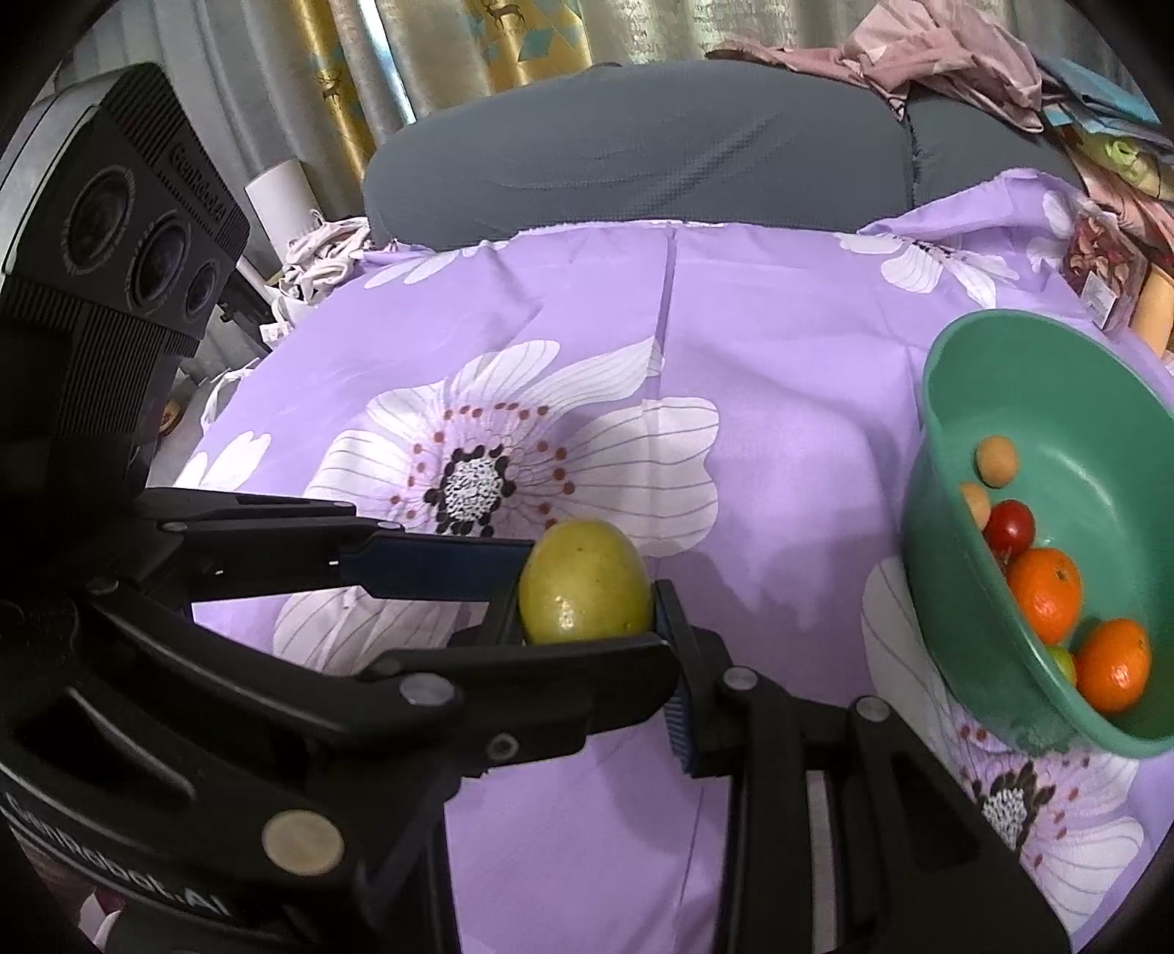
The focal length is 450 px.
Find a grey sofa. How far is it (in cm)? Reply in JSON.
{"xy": [646, 147], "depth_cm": 41.4}
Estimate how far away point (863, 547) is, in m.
0.140
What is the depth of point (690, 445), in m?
0.195
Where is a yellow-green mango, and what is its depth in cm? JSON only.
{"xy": [585, 584], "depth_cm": 9.9}
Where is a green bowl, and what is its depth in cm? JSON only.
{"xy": [954, 588], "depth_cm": 10.0}
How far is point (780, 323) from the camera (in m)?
0.272
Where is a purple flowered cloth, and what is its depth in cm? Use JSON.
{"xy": [771, 353], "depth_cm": 25.2}
